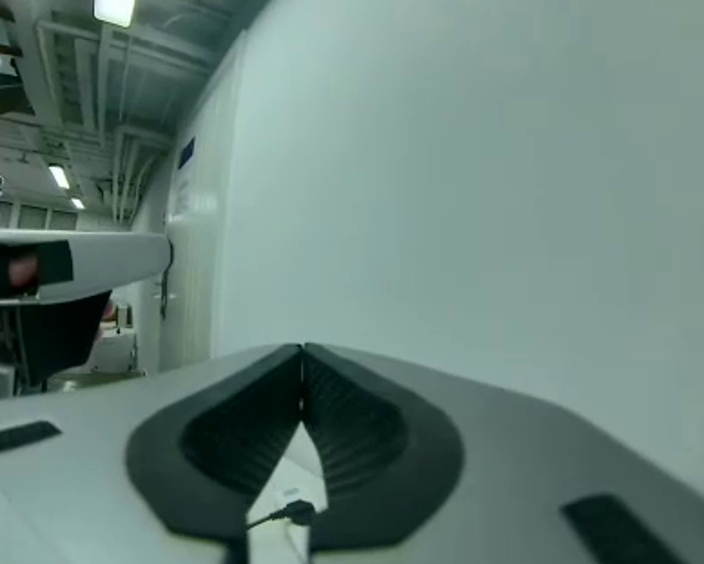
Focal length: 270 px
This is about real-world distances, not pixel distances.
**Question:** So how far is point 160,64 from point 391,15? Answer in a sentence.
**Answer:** The distance is about 130.8 cm.

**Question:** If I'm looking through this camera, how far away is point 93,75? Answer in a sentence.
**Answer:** The camera is 79.7 cm from point 93,75.

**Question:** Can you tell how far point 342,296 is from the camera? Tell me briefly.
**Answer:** Looks like 42.0 cm.

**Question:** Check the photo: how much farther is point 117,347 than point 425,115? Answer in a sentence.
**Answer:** My estimate is 175.1 cm.

